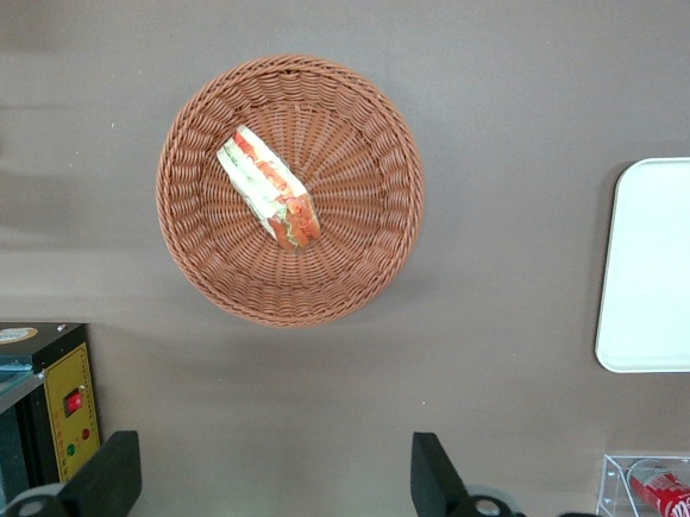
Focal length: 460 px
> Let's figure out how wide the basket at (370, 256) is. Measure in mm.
I'd estimate 292 mm.
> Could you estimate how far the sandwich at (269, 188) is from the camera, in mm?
Depth: 448 mm.
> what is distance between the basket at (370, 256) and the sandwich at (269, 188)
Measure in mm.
159 mm
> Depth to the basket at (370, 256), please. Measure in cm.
Depth: 55 cm.
